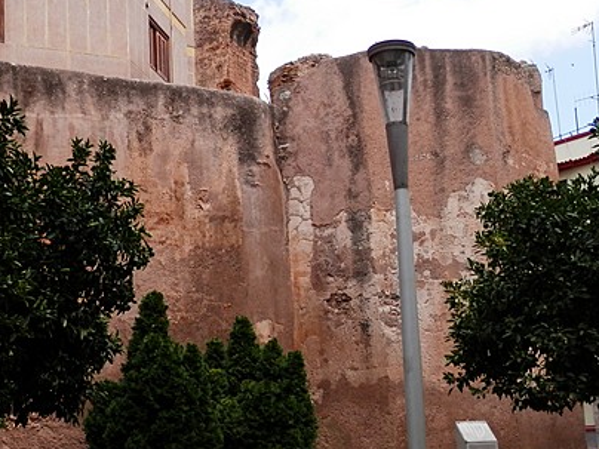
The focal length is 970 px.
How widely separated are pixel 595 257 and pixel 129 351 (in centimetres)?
731

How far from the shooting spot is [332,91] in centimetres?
1870

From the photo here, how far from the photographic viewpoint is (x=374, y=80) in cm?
1866

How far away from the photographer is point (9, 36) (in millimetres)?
20799

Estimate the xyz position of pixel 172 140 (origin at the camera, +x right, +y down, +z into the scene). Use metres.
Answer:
(-2.30, -1.53, 17.47)

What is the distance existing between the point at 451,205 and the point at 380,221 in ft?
4.39

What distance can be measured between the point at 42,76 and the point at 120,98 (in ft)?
4.84

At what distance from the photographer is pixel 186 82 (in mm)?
26905

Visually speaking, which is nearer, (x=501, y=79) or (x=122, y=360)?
(x=122, y=360)

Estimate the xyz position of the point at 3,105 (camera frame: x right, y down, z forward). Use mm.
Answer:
(-2404, -968, 7741)

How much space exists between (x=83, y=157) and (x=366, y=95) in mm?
10644

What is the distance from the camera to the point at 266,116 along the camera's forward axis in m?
18.8

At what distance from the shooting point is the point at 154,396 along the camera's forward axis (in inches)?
505

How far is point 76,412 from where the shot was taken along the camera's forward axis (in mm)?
8565

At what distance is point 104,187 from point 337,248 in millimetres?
9948

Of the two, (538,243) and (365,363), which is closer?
(538,243)

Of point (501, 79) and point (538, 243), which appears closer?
point (538, 243)

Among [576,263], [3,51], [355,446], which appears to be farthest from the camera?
[3,51]

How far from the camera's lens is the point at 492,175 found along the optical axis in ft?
60.5

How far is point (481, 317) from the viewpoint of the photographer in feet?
29.6

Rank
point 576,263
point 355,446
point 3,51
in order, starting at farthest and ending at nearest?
point 3,51 > point 355,446 > point 576,263

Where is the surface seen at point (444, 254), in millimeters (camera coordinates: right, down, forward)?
(2620, 551, 17977)

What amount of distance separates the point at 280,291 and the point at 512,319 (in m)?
9.83
